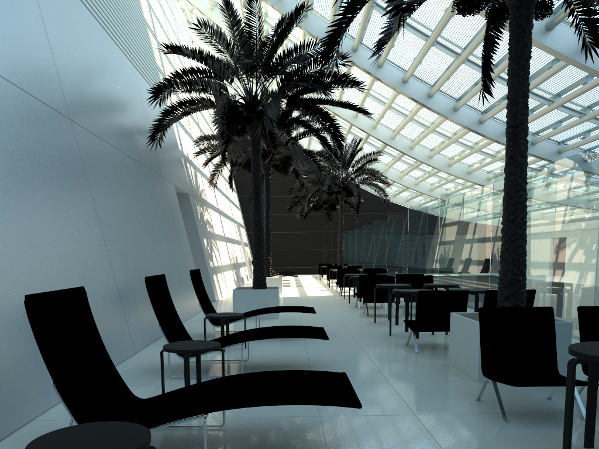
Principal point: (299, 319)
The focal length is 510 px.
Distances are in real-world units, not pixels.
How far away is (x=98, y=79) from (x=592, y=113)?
12364 millimetres

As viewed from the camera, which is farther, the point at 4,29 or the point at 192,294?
the point at 192,294

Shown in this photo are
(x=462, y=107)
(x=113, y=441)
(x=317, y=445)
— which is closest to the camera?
(x=113, y=441)

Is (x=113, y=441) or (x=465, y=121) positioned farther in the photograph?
(x=465, y=121)

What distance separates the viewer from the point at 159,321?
5678 mm

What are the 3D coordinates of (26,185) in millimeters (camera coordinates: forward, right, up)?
(5178, -2777, 1359)

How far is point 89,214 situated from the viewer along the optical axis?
6744 mm

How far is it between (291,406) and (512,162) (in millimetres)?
3698

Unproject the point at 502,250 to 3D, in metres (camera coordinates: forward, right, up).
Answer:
(5.90, 2.34, 0.80)

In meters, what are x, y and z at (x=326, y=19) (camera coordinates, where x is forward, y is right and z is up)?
(16.49, 0.88, 9.70)

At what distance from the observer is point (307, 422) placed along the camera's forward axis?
4210mm

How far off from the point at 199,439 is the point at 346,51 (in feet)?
52.8

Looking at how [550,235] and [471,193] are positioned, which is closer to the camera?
[550,235]

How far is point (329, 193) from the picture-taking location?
2440 centimetres

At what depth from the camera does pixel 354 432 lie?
3979 mm

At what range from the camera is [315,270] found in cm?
3613

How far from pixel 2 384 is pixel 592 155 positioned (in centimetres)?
683

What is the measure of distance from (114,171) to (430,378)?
6.02m

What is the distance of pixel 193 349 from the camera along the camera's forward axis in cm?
475

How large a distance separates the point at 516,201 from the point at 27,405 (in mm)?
5345

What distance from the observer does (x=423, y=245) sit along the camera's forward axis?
13768mm

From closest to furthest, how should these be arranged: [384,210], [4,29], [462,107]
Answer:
[4,29] < [462,107] < [384,210]

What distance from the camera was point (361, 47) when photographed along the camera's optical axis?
16546mm
